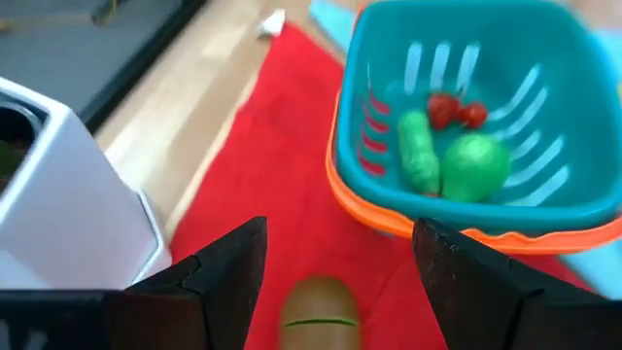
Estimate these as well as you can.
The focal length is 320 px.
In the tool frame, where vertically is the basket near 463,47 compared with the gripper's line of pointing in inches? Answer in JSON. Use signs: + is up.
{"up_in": 2.8}
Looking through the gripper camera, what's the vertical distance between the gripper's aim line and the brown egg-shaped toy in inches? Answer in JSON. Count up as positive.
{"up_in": -3.0}
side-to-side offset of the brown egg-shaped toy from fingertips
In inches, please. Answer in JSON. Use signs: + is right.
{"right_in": -0.3}
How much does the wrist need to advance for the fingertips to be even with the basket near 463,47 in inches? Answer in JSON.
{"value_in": 9.1}
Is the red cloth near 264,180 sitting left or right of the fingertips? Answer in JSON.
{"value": "left"}
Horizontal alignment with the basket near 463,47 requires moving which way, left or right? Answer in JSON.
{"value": "right"}
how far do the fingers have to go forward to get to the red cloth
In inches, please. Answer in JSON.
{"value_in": 6.7}
